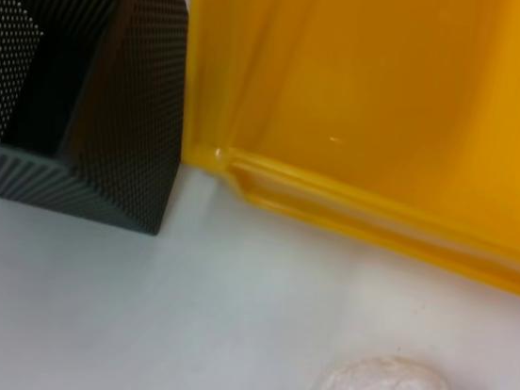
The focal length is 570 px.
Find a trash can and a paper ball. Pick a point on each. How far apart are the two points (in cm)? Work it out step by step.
Trash can: at (366, 79), depth ≈ 23.9 cm
Paper ball: at (381, 376), depth ≈ 20.8 cm
Offset across the image ≈ 11.2 cm
Depth offset = 23.9 − 20.8 = 3.1 cm
Distance = √(offset across the image² + depth offset²) = √(11.2² + 3.1²) = 11.6 cm
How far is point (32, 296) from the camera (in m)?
0.22
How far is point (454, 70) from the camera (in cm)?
23.9
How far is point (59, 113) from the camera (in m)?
0.23
